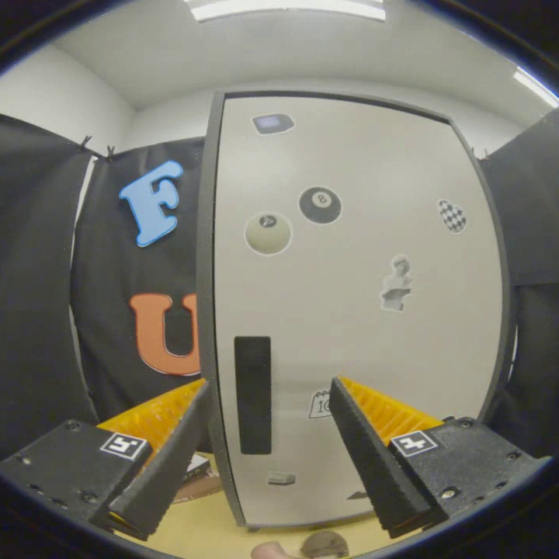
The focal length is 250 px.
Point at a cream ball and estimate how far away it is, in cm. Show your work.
Pixel: (269, 233)
Edge pixels: (244, 234), (292, 234)
Span in the image = 292 - 244 = 48 px
Physical span ~ 4.6 cm
Depth = focal length * physical span / span in the image = 250 * 4.6 / 48 = 24.0 cm
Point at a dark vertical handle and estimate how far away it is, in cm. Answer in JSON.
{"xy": [253, 395], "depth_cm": 23.1}
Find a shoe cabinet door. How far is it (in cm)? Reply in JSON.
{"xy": [356, 311], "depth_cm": 23.3}
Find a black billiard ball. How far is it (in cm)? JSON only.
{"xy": [320, 205], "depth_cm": 23.8}
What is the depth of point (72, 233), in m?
0.87
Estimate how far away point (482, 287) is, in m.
0.22
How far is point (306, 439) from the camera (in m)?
0.23
